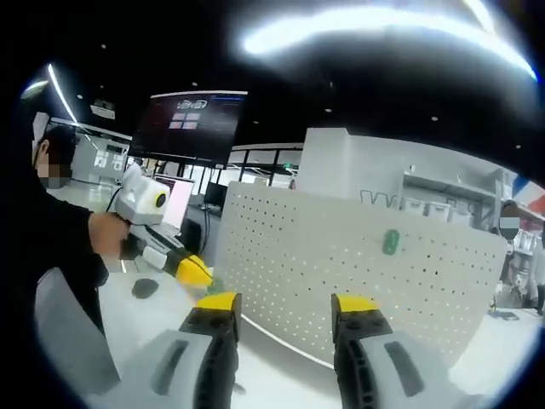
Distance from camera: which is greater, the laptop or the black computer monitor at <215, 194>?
The black computer monitor
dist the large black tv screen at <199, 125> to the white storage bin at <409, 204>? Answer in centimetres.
208.0 centimeters
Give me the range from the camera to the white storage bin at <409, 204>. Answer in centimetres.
167.3 centimeters
